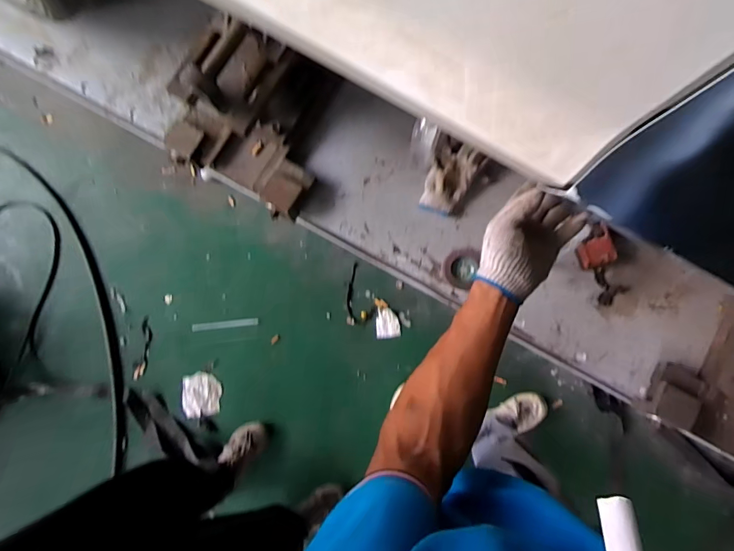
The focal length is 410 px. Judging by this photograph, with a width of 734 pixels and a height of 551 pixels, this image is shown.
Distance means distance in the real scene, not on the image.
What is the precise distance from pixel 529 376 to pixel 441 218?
2.577 feet

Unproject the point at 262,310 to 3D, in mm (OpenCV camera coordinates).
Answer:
(-381, 128, 1489)

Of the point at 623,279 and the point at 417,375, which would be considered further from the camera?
the point at 623,279

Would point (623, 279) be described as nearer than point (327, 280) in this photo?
Yes

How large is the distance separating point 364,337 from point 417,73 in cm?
111.8

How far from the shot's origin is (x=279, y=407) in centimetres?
146.6

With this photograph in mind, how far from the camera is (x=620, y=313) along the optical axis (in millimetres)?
887

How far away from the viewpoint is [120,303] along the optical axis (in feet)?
5.062

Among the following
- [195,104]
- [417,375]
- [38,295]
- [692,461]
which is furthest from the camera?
[38,295]

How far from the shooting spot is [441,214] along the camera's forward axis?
35.86 inches

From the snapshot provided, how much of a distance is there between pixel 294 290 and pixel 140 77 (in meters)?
0.778

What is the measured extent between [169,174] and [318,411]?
3.371 feet

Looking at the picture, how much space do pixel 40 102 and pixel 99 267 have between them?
68.6 centimetres

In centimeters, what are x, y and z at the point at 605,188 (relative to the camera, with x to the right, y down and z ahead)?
(22.9, -8.4, 39.0)

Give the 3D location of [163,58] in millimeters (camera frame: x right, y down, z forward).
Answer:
(-488, -520, 977)

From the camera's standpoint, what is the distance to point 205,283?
1505 mm

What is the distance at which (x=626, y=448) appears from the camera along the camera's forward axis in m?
1.349

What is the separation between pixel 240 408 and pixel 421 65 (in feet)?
4.544

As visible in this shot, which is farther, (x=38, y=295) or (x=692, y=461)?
(x=38, y=295)

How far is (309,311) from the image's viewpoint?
57.72 inches

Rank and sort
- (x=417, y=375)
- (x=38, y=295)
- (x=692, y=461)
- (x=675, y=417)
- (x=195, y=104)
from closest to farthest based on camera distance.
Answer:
(x=417, y=375)
(x=195, y=104)
(x=675, y=417)
(x=692, y=461)
(x=38, y=295)

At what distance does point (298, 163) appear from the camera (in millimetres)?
927

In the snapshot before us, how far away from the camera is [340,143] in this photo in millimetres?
934
